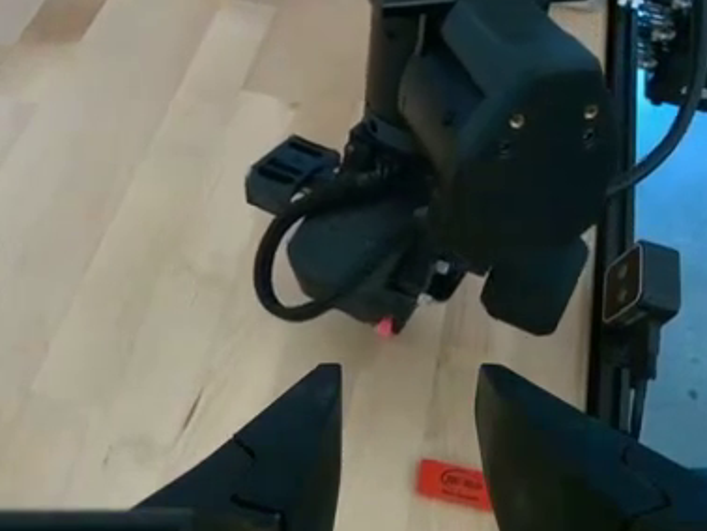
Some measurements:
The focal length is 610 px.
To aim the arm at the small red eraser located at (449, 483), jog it two inches to the right and seven inches down.
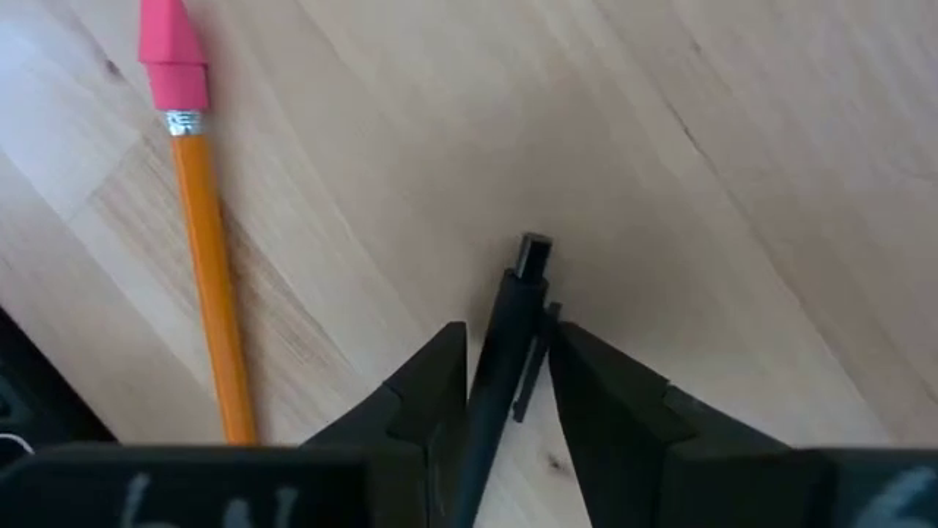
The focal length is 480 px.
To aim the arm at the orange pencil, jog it three inches to the left and two inches up.
